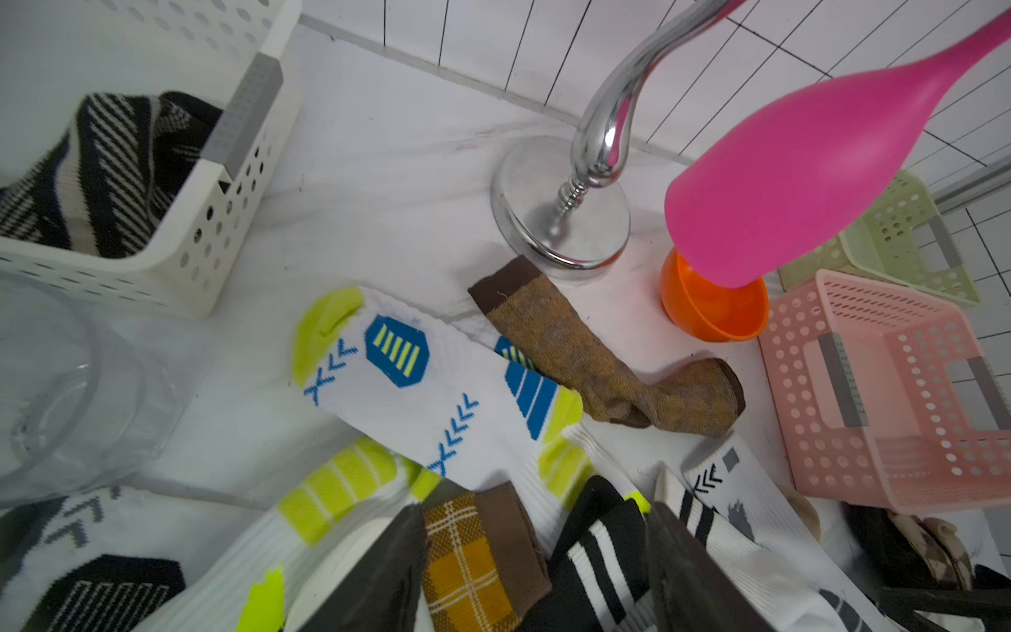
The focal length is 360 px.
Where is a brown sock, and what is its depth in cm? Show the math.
Location: (696, 402)
Endpoints: (469, 291), (729, 426)
Size in the image = √((729 - 469)² + (426 - 291)²) = 293 px
True size ≈ 25.9 cm
Distance from the camera = focal length · true size / size in the image = 360 · 25.9 / 293 = 31.8 cm
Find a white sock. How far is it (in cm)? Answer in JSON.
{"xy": [742, 494], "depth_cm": 31.6}
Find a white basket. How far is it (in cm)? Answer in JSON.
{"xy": [205, 49], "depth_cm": 27.2}
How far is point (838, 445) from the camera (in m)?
0.33
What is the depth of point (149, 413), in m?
0.17
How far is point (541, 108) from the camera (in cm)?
42.1
